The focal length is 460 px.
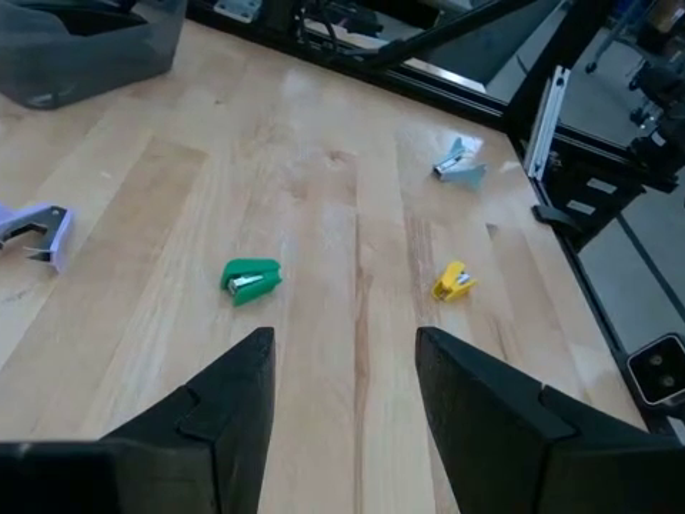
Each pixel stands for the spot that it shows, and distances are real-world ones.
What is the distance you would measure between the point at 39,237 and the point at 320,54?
45.7 cm

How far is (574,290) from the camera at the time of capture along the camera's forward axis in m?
0.46

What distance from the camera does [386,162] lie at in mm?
500

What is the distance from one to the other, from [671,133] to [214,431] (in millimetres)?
832

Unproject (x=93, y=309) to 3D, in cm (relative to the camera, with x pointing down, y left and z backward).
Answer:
(3.0, 14.3, -25.2)

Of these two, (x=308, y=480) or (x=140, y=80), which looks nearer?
(x=308, y=480)

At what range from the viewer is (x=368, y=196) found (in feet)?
1.45

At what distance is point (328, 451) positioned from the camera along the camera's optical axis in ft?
0.81

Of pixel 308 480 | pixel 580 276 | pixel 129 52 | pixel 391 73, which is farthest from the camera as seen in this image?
pixel 391 73

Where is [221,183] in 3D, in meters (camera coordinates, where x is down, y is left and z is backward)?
(-0.060, 0.100, -0.374)

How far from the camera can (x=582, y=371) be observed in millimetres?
376

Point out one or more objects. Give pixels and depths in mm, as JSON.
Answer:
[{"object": "purple staple remover", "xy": [29, 227], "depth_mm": 260}, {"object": "green mini stapler", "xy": [253, 280], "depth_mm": 296}]

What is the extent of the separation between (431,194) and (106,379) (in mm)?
357

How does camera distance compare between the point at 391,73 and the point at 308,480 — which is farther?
the point at 391,73

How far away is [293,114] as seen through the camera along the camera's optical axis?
49.9 cm

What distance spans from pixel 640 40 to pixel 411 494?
5.55 meters

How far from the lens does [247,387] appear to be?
0.07 m

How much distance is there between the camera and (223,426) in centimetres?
6.1
